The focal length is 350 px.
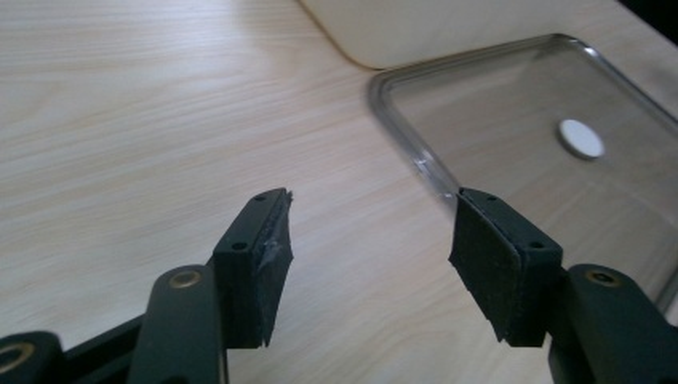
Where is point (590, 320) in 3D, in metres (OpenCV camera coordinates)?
(0.041, 0.021, 0.057)

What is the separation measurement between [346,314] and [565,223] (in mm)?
156

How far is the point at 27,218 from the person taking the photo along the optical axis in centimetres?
12.7

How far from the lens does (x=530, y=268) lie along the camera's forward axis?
6.9cm

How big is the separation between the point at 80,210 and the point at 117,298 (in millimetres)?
39

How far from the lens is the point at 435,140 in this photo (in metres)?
0.216

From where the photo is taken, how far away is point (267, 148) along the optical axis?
176 millimetres

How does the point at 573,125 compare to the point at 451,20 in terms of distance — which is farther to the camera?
the point at 573,125

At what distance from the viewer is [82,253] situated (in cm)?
12.7

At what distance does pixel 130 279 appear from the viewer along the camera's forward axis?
0.418ft

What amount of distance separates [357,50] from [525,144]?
0.439ft

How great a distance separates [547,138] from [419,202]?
5.45 inches

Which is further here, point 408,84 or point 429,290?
point 408,84

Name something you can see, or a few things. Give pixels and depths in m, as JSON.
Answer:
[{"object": "cream box", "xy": [432, 28], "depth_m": 0.220}]

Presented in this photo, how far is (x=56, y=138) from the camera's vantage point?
146 mm

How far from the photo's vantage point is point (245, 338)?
0.073m

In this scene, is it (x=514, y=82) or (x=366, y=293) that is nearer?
(x=366, y=293)

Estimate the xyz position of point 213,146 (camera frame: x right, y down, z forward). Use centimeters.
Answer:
(-6.1, -2.2, 16.7)
